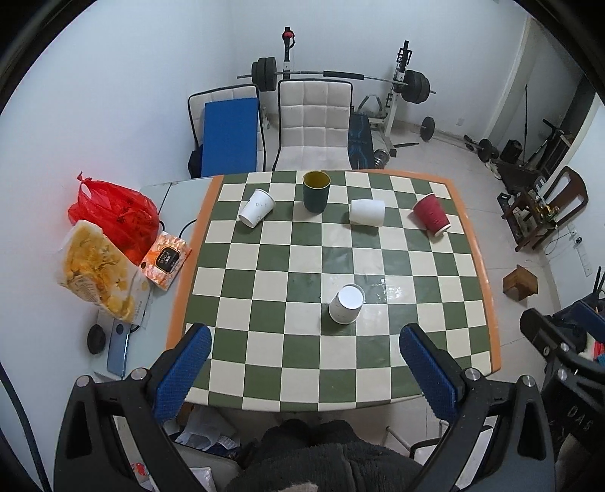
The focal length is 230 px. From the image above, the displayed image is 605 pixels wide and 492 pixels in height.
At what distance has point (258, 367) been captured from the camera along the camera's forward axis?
44.6 centimetres

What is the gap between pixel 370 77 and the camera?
61.49 inches

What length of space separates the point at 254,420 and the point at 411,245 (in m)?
1.09

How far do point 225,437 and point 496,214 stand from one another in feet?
9.27

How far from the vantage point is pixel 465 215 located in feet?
2.15

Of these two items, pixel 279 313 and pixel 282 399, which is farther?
pixel 279 313

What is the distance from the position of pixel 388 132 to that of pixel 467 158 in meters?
1.16

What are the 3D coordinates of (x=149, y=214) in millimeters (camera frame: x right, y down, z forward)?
(-438, -128, 555)

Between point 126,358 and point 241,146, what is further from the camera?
point 241,146

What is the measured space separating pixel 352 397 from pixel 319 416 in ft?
2.42

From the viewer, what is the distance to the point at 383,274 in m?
0.55

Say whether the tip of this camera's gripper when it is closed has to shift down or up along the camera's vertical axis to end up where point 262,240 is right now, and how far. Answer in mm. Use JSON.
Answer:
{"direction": "up", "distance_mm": 84}

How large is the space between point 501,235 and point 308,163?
6.358 feet

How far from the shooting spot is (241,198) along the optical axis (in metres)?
0.66

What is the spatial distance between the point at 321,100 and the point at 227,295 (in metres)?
1.06

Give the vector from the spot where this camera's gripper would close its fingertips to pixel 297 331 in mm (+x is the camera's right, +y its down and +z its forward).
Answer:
(-13, 117, 354)

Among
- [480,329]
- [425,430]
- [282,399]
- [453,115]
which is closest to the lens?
[282,399]

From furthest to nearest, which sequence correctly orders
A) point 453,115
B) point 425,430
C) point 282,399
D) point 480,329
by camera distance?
point 453,115 > point 425,430 > point 480,329 > point 282,399

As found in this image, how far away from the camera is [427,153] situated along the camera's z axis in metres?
2.12

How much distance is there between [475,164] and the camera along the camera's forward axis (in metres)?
2.14

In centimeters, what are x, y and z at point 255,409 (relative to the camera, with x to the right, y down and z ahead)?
(-10.0, 30.6, 40.3)

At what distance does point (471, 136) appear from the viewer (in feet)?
7.39

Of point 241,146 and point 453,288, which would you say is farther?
point 241,146

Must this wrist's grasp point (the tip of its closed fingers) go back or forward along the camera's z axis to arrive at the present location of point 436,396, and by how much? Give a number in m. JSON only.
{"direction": "back", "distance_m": 0.061}

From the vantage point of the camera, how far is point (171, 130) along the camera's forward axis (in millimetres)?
853

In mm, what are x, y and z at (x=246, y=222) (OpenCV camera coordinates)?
(-146, -96, 585)

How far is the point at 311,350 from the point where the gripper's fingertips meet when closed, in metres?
0.37
